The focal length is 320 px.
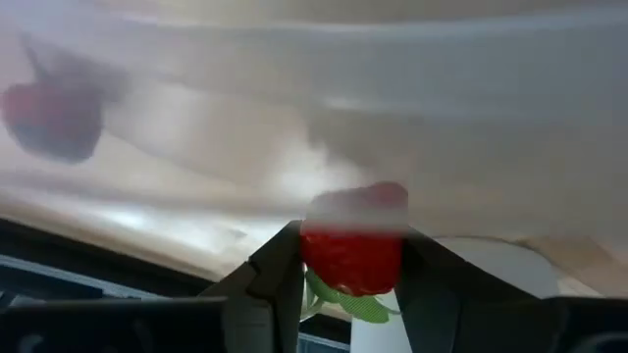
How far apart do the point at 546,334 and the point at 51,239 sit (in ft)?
0.795

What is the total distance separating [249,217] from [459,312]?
10.2 cm

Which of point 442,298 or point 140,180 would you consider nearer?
point 442,298

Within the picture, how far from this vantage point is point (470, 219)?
4.93 inches

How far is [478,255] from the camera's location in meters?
0.126

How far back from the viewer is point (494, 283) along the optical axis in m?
0.064

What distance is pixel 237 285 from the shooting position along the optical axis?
0.063 meters

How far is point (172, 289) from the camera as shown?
0.213 m

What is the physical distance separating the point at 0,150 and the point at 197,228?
0.083 m

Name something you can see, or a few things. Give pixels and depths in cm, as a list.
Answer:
- red toy strawberry [354, 257]: 8.6 cm

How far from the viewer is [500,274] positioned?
12.3 cm

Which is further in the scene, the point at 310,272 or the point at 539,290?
the point at 539,290

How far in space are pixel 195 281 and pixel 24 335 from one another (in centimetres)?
20.1

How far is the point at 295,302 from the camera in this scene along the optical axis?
8.5cm

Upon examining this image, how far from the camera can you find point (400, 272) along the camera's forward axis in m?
0.089

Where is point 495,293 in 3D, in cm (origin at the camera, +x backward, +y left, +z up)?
(-6.0, -3.4, -2.2)

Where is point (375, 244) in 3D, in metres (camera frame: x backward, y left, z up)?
(-0.088, -0.016, -0.018)

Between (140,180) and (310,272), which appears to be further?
(140,180)
